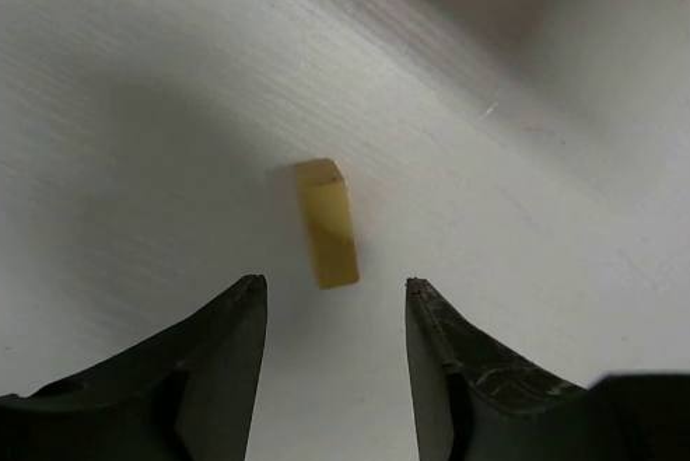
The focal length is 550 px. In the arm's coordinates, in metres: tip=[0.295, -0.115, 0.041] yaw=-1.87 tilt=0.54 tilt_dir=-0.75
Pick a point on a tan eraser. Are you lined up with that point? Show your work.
Tan eraser: at (322, 188)
Spot straight below the gripper: (329, 281)
Offset right in the picture ≈ -0.001 m
Offset up in the picture ≈ 0.027 m
Picture right, in the arm's axes = (cos(yaw), sin(yaw)) = (cos(-1.87), sin(-1.87)) = (-0.295, -0.956)
Picture up, in the arm's axes = (-sin(yaw), cos(yaw)) = (0.956, -0.295)
Move = offset right * picture right + offset up * picture up = -0.001 * (-0.295, -0.956) + 0.027 * (0.956, -0.295) = (0.026, -0.007) m
Target = tip + move = (0.295, -0.115) + (0.026, -0.007) = (0.321, -0.122) m
Distance to move = sqrt(0.026^2 + (-0.007)^2) = 0.027 m
Lined up (within 0.02 m)? 0.027 >= 0.02, so no
